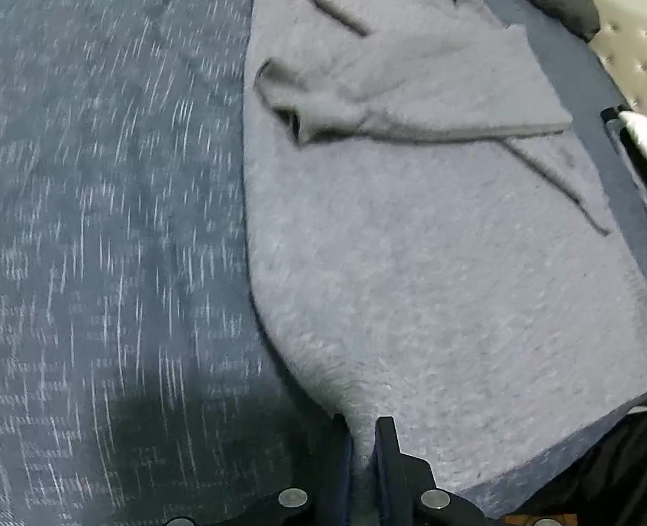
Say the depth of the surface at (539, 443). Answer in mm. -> Approximately 190 millimetres.
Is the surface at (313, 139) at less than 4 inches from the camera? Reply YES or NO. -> NO.
